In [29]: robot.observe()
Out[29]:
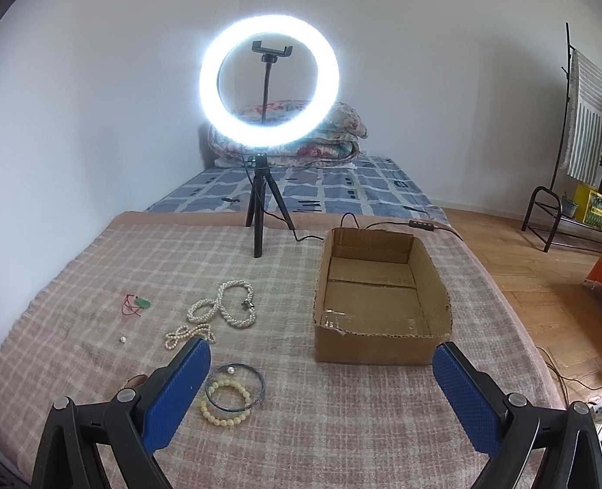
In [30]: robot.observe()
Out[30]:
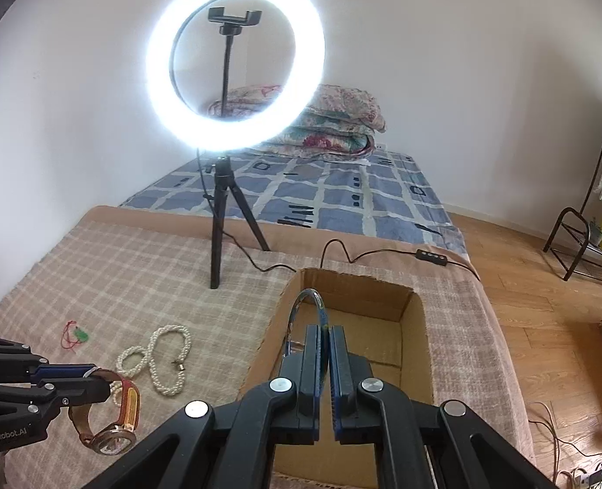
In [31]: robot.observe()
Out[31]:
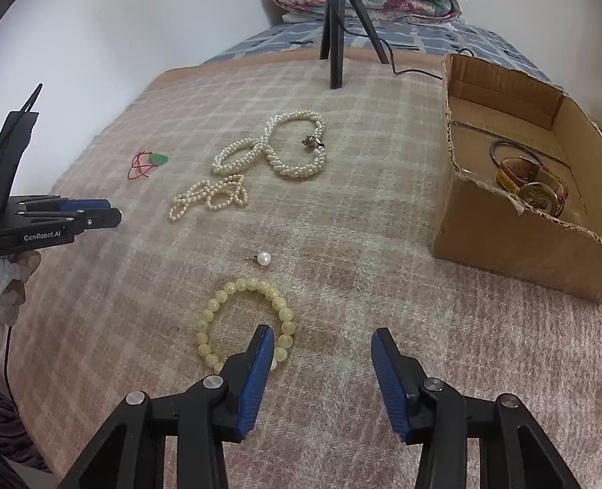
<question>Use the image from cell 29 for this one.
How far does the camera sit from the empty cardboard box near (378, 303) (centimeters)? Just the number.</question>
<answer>39.4</answer>
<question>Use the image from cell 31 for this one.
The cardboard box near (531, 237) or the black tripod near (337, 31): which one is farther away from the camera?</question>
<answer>black tripod</answer>
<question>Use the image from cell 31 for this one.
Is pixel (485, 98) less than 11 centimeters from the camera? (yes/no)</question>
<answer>no</answer>
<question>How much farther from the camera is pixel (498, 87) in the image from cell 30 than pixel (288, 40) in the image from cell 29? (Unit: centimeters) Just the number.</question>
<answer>66.9</answer>
